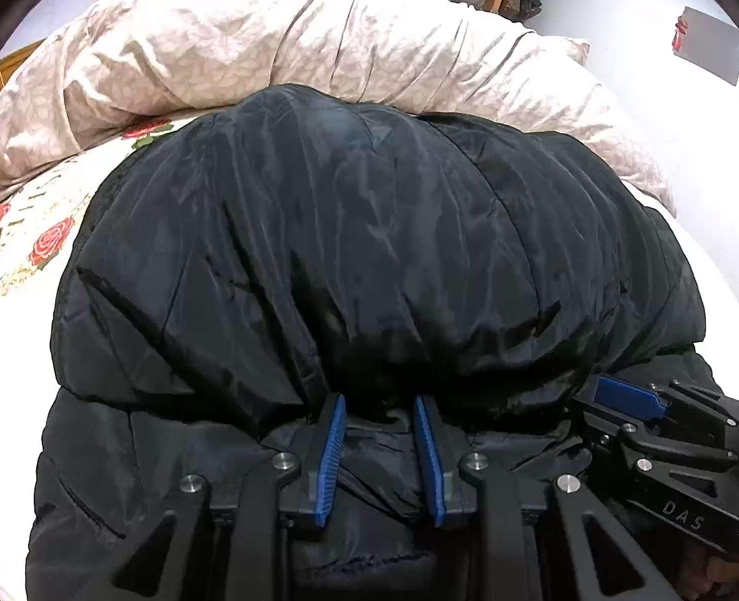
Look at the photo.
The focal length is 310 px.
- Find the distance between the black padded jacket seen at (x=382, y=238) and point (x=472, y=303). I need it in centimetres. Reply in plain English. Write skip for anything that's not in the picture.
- Somewhere around 3.8cm.
